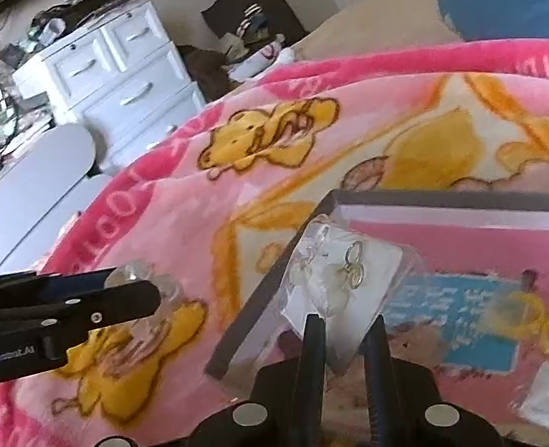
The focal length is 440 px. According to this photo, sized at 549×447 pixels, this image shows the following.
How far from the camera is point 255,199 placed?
0.554 meters

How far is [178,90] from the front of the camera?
1.657m

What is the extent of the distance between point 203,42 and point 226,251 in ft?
6.678

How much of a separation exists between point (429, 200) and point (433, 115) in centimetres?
21.8

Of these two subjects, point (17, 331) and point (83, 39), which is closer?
point (17, 331)

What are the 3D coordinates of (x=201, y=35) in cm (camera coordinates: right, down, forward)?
(-42.4, -100.4, 221.3)

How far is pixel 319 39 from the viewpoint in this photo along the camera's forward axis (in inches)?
45.29

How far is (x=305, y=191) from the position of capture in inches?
20.69

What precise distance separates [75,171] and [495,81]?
1.217 metres

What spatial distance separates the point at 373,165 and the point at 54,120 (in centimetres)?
126.2

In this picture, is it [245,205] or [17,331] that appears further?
[245,205]

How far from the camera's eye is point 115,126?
145.8 centimetres

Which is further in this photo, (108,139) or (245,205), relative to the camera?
(108,139)

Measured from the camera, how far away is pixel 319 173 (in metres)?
0.547

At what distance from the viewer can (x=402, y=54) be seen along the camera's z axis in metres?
0.680

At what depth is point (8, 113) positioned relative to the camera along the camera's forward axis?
1.211 metres

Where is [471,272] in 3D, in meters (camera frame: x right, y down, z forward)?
(0.158, 0.040, 0.329)

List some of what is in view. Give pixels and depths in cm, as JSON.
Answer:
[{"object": "earring packet", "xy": [341, 279], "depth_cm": 12.8}]
